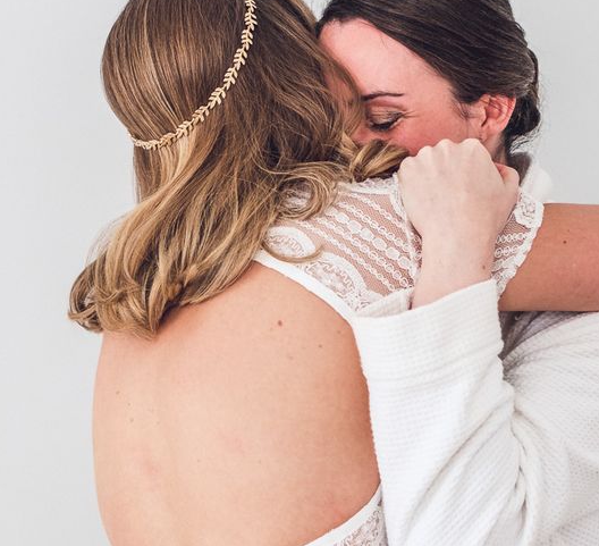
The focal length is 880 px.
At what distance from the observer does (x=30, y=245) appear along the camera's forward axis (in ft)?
5.53

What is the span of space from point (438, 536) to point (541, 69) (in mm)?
1337

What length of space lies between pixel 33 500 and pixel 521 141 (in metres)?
1.15

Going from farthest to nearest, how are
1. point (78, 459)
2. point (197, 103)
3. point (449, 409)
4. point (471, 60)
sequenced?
point (78, 459) > point (471, 60) > point (197, 103) > point (449, 409)

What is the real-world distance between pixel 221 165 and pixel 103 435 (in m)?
0.36

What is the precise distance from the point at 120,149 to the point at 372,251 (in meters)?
0.89

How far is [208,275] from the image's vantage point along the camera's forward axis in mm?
966

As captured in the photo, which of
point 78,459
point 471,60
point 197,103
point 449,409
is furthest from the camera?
point 78,459

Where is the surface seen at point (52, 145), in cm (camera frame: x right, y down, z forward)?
(-46, -24, 167)

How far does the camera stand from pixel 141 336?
3.45ft

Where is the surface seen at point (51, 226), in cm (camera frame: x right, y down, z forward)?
(-47, -9, 169)

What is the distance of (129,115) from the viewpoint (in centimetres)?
110

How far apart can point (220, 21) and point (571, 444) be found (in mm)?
657

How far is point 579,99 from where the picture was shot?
199 centimetres

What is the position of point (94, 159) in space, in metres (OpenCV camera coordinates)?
(-0.39, -0.22, 1.71)

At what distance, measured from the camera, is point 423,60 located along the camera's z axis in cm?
130

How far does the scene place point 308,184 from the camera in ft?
3.36

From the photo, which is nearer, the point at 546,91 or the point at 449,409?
the point at 449,409

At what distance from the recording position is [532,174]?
1220mm

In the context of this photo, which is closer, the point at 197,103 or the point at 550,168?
the point at 197,103

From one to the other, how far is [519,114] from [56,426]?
3.46 ft

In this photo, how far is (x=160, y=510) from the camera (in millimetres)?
1047

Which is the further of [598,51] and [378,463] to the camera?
[598,51]
